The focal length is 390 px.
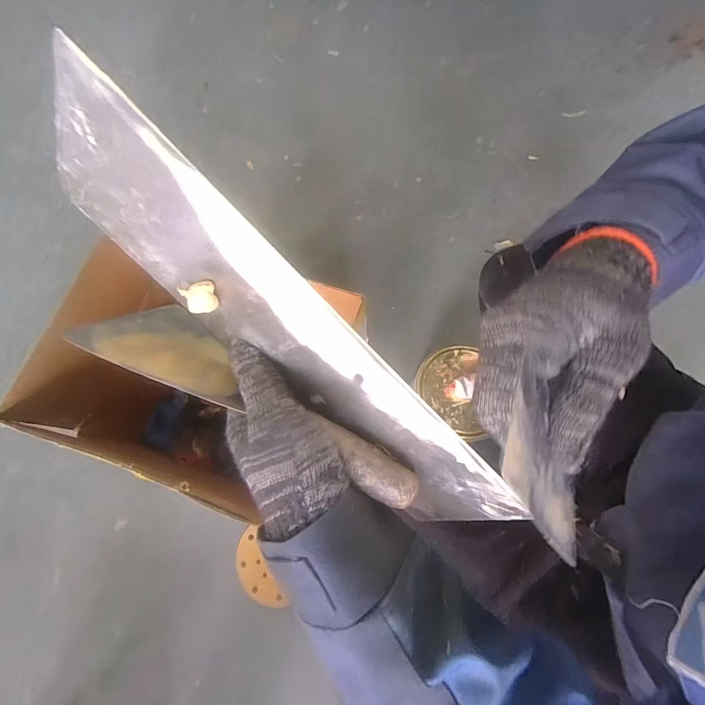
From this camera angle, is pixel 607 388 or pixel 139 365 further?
pixel 139 365

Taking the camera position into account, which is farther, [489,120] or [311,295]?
[489,120]

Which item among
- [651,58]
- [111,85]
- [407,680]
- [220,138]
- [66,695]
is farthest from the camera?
[651,58]

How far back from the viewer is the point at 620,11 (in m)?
1.149

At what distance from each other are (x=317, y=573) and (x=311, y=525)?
22mm

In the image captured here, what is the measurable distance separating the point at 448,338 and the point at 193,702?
0.769 meters

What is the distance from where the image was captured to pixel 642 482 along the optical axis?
0.278m

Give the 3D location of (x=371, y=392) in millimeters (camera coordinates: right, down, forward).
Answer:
(10, 22, 211)

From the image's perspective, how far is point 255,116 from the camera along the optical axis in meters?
1.002

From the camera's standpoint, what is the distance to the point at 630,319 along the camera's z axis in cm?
19.5

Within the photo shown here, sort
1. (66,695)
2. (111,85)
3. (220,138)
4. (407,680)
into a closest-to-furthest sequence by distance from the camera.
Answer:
(111,85) < (407,680) < (66,695) < (220,138)

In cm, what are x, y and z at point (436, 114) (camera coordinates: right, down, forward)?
(21.7, -61.6, 101.1)

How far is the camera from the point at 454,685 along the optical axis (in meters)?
0.196

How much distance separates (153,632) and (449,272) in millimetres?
872

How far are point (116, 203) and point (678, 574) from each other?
0.374 metres

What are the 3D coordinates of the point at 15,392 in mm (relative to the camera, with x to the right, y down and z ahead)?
(-362, 43, 420)

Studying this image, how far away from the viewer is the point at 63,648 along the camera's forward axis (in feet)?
1.975

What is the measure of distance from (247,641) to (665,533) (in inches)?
25.69

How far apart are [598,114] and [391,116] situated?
53.7cm

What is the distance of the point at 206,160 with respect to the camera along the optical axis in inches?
37.07

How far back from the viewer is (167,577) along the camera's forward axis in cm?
67.4

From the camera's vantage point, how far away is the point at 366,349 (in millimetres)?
191
